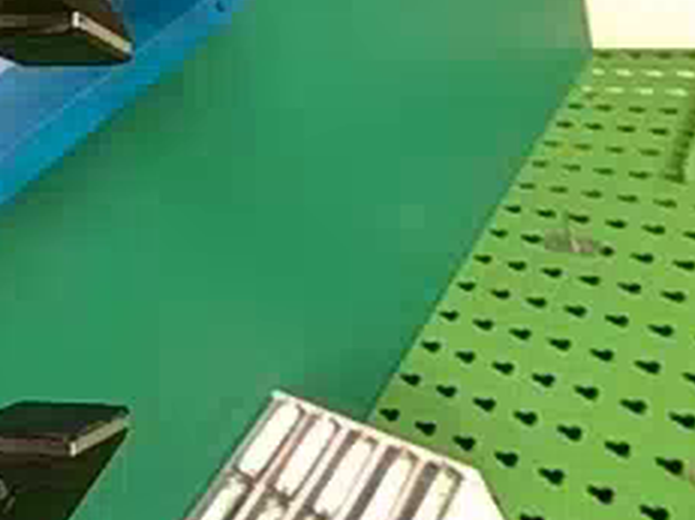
The range from the camera to the surface at column 663, row 139 is 88.8 cm.
From the viewpoint of this photo, the surface at column 416, row 97 is 72.6 cm away.
Comparing the surface at column 236, row 1 with the surface at column 588, row 359, the object at greater depth is the surface at column 588, row 359.
The segment joining the surface at column 416, row 97 and the surface at column 22, row 139 has a length of 48.3 cm.
The camera sees the surface at column 43, row 91 at a depth of 35.4 cm.
